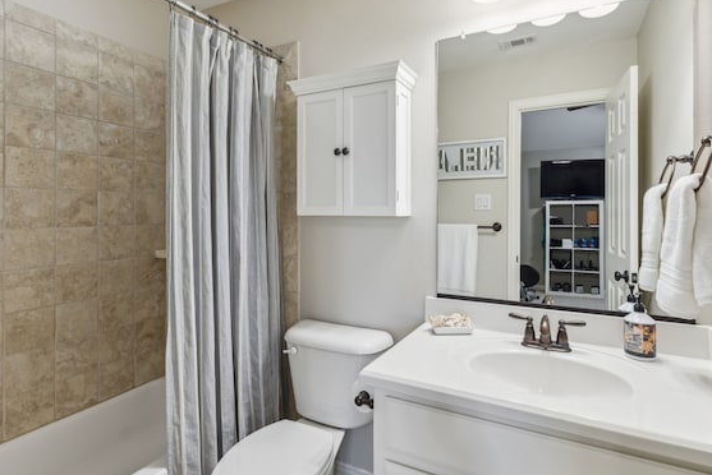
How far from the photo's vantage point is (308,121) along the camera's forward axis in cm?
164

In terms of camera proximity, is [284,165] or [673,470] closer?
[673,470]

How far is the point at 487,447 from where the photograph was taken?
910mm

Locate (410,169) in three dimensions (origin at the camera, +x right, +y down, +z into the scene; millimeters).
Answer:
(232, -287, 1553)

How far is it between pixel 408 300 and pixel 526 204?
1.99ft

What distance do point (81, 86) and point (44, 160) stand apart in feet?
1.22

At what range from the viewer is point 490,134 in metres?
1.40

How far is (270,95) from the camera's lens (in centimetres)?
170

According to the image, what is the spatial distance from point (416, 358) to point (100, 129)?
1.71 m

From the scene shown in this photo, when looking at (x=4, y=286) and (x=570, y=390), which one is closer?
(x=570, y=390)

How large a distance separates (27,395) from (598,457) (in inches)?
77.4

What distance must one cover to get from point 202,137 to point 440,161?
35.4 inches

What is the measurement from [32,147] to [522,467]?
2.00 metres

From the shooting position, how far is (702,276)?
2.94 feet

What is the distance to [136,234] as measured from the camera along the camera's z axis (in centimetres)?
194

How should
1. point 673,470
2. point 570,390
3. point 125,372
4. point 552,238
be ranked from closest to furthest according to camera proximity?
point 673,470
point 570,390
point 552,238
point 125,372

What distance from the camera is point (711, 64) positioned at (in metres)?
1.06

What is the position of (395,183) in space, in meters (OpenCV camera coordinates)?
(0.16, -0.21, 1.46)

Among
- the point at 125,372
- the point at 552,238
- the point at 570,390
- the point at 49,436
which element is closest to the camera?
the point at 570,390

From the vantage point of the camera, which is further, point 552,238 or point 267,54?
point 267,54

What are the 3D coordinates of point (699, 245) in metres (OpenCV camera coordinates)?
(0.86, 0.02, 0.90)

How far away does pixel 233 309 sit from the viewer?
153 cm

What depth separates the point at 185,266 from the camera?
1329 mm
